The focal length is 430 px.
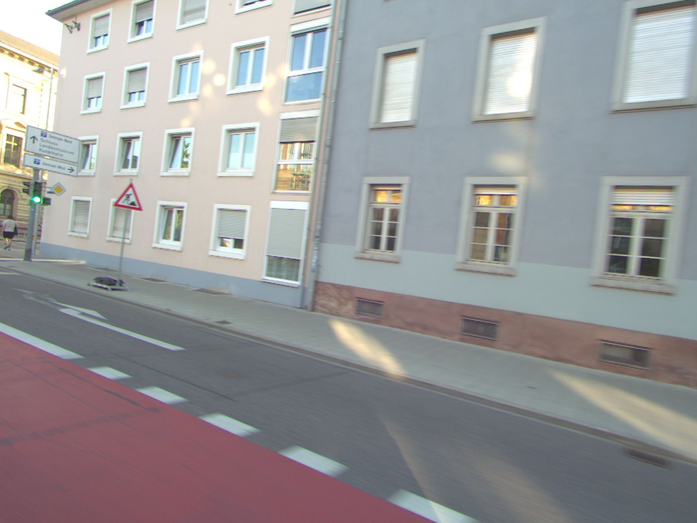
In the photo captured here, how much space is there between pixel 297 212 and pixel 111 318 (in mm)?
5956

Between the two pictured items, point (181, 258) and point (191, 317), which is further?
point (181, 258)

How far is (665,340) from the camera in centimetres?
770

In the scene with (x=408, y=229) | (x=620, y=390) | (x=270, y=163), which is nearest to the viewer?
(x=620, y=390)

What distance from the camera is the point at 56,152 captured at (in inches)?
712

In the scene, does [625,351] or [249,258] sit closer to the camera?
[625,351]

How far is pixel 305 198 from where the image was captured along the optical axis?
42.4 ft

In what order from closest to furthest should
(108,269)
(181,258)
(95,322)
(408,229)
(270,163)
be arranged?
(95,322), (408,229), (270,163), (181,258), (108,269)

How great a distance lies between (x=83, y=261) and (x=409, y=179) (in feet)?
51.7

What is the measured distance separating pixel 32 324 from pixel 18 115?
45572 mm

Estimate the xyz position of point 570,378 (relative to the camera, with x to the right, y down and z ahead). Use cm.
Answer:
(402, 203, 756)

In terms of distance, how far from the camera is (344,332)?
9.82m

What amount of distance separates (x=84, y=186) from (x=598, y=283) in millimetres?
20469

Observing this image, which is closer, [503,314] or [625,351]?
[625,351]

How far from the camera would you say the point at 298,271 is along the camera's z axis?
1325cm

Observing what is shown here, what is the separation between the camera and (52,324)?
7.35 meters

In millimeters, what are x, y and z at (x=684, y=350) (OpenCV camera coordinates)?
(6128, 1560, 7533)

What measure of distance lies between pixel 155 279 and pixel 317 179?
7.99 meters

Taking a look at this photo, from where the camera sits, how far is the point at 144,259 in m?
17.0

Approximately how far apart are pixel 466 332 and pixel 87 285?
10754 mm

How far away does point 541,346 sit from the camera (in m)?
8.91

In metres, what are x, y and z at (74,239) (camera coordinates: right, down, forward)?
(-12.30, -0.96, 19.95)

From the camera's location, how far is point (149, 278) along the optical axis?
55.0 ft
